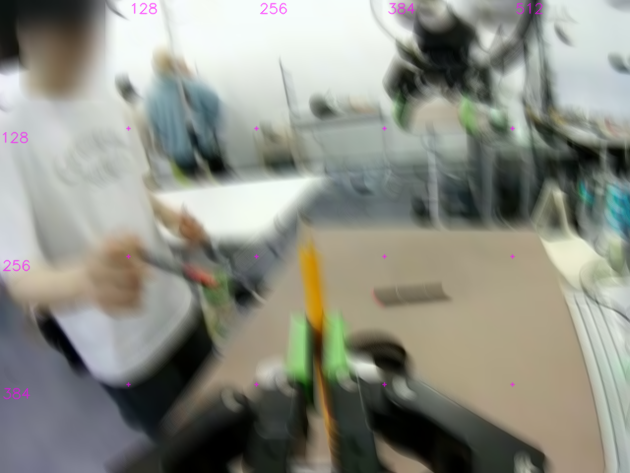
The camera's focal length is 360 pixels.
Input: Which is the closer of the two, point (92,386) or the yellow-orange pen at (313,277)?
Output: the yellow-orange pen at (313,277)
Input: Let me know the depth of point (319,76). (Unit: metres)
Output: approx. 4.0 m
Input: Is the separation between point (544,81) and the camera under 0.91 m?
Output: no
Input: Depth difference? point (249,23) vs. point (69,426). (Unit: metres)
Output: approx. 2.3 m
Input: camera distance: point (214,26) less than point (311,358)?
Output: no
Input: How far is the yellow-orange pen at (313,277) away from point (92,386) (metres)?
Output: approx. 2.3 m
